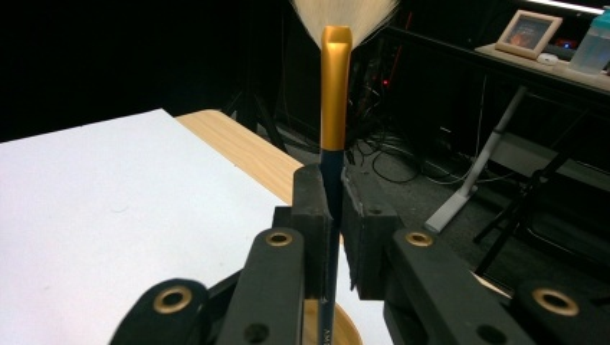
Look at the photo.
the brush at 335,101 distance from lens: 8 centimetres.
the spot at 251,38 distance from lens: 129 centimetres.
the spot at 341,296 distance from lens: 29 centimetres.
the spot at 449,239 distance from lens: 130 centimetres.
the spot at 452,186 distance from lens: 164 centimetres.
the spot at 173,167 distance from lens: 40 centimetres.
